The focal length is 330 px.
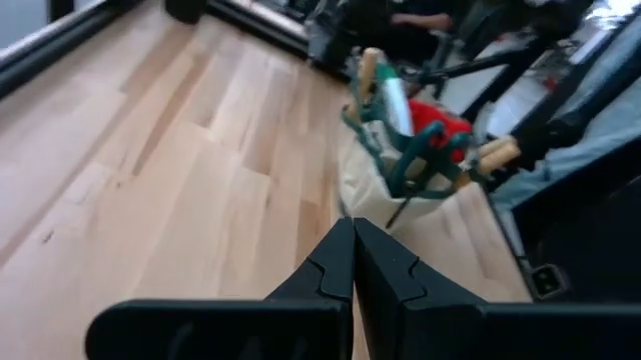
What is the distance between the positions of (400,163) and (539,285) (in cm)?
35.2

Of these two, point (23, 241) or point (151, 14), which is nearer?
point (23, 241)

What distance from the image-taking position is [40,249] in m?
0.251

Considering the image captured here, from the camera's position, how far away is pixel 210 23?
2.043 feet

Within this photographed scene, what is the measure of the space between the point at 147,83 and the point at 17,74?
129 mm

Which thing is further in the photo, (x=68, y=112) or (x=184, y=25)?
(x=184, y=25)

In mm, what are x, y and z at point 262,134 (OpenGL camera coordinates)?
(-87, 71, -473)

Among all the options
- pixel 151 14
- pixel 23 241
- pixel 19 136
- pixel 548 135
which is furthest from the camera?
pixel 548 135

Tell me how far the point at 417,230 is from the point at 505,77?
0.481 m

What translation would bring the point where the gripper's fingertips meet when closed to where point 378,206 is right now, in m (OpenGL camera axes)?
(0.054, -0.008, -0.269)

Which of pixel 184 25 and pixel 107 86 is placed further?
pixel 184 25

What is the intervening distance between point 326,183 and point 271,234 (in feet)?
0.435

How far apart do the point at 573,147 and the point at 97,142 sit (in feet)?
3.484

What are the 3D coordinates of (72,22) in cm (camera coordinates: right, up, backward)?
(-32.3, 20.8, -41.4)

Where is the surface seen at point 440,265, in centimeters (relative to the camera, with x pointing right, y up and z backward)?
(16.9, -11.9, -46.5)

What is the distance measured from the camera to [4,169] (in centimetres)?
27.6

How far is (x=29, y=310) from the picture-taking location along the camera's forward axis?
0.225 metres

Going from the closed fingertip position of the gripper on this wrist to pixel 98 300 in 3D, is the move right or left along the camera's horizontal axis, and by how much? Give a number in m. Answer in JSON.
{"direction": "left", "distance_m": 0.183}

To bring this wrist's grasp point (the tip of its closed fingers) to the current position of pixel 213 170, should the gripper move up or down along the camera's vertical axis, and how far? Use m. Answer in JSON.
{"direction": "up", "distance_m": 0.034}

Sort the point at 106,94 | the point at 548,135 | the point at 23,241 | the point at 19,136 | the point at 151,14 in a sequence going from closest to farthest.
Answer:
the point at 23,241 → the point at 19,136 → the point at 106,94 → the point at 151,14 → the point at 548,135

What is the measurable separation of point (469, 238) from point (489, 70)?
0.437 meters

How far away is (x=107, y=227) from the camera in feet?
0.936

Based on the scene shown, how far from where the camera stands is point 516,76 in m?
0.728

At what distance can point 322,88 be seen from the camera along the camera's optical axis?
660 millimetres

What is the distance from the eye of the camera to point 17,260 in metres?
0.239

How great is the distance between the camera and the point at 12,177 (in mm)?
275

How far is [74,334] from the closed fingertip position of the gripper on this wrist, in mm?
237
